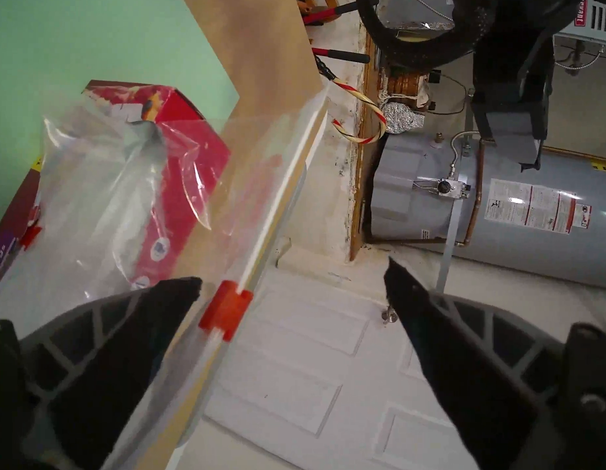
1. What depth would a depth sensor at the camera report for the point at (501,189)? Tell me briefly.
Roughly 1.37m.
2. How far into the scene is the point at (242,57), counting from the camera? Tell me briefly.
Close to 0.28m.
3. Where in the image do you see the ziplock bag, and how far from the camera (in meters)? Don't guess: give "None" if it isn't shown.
(112,197), 0.13m
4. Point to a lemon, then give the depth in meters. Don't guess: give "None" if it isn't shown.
None
